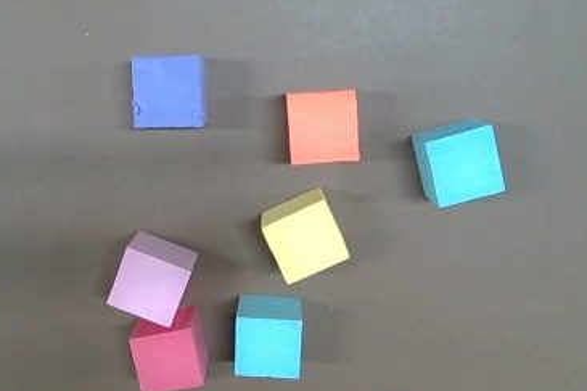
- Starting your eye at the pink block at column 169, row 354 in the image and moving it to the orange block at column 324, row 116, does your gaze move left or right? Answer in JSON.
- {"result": "right"}
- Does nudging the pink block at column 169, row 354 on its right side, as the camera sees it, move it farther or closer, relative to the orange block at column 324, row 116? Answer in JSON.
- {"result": "farther"}
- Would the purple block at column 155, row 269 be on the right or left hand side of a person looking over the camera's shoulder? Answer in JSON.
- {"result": "left"}
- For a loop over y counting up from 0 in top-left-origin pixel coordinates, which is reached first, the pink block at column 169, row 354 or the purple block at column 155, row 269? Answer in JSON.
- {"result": "the purple block"}
